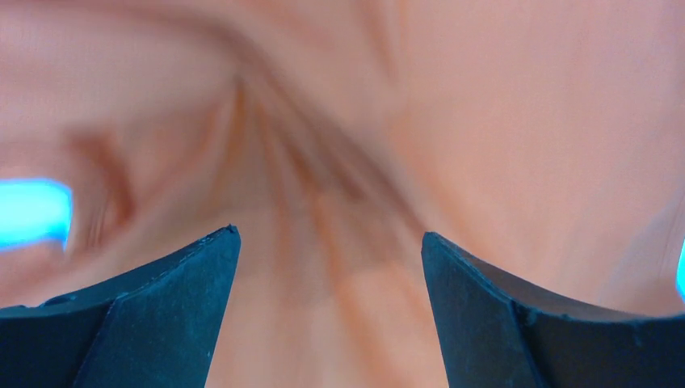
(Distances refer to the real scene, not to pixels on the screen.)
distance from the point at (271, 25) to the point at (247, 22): 1.0 centimetres
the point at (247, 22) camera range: 15.1 centimetres
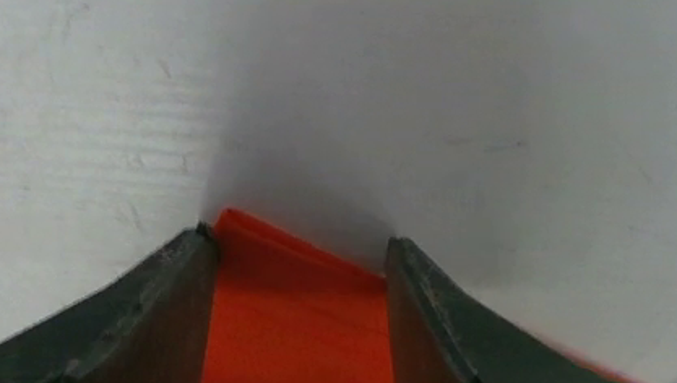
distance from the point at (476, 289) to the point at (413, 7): 6.4 centimetres
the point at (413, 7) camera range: 12.8 centimetres
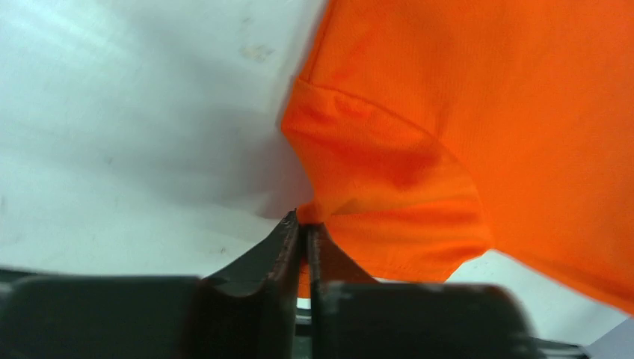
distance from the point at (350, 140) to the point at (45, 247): 14.8 centimetres
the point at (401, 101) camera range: 15.7 centimetres
